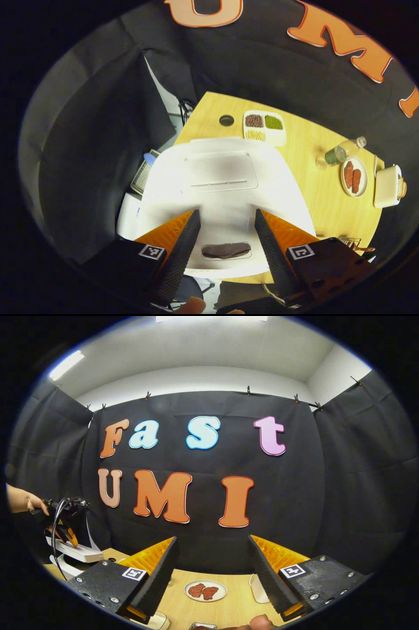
Say the depth of the point at (300,245). Answer in inches.
=> 2.5 inches
Could you estimate how far the rice cooker at (225,191) is from the camera? Answer in inches.
=> 7.5 inches
Distance of the point at (159,127) from the lens? Answer in inches.
=> 41.7 inches
Find which of the point at (170,237) and the point at (323,157) lies farther from the camera.
=> The point at (323,157)
